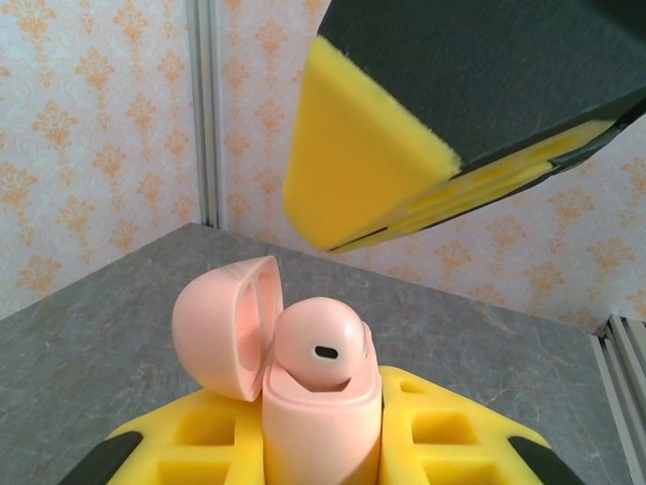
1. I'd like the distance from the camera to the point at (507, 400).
approx. 436 mm
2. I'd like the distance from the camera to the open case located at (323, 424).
approx. 57 mm
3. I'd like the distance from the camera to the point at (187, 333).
approx. 63 mm
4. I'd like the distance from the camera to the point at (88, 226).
approx. 582 mm
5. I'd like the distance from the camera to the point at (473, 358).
approx. 494 mm
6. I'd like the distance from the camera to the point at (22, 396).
approx. 396 mm
